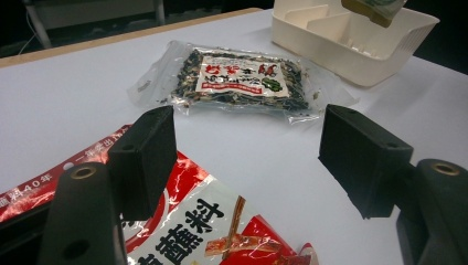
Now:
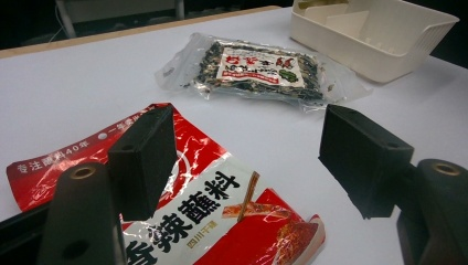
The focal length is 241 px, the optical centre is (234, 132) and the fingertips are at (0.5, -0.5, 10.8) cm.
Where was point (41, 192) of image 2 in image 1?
out of view
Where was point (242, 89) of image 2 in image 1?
[223, 103]
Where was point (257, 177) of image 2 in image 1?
[243, 202]
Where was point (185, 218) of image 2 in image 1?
[164, 259]
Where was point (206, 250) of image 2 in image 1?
out of view
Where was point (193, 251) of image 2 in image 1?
out of view
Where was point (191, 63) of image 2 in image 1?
[168, 75]
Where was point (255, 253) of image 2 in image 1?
out of view
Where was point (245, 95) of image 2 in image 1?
[227, 109]
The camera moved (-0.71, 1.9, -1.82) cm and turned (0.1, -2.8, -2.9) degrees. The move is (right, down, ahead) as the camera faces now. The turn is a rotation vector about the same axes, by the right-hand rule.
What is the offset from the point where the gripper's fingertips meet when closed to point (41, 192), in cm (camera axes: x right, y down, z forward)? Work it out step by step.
In image 1: out of view, so can't triangulate
Depth by eye ≈ 18.2 cm
Right of the camera ≈ -14.8 cm
Down from the camera ≈ 4.6 cm
From the fingertips = (right, down, depth) - fingertips = (-14.8, 4.6, 18.2) - (0.5, -0.5, 10.8) = (-15.3, 5.1, 7.4) cm
Is that point where the fingertips would close? no
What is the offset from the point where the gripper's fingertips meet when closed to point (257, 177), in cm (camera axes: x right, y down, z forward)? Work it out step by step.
In image 1: (243, 202)
Lens distortion: small
With the camera's turn undone = (243, 202) rotated by (-0.1, 2.8, 2.9) degrees = (251, 203)
Shift in y = 203 - 177 = 26 px
Pixels from centre = 203 - 132 = 71 px
Depth = (focal length · move down - pixels from centre · move ahead) / shift = (241 · 1.9 - 71 · (-1.82)) / 26 = (457.9 - (-129.22)) / 26 = 587.12 / 26 = 22.6 cm
Right of the camera = (x - centre x) · depth / focal length = (257 - 234) · 22.6 / 241 = 2.2 cm
Down from the camera = (y - centre y) · depth / focal length = (177 - 132) · 22.6 / 241 = 4.2 cm
From the fingertips = (right, down, depth) - fingertips = (2.2, 4.2, 22.6) - (0.5, -0.5, 10.8) = (1.7, 4.7, 11.8) cm
Is that point where the fingertips would close? no
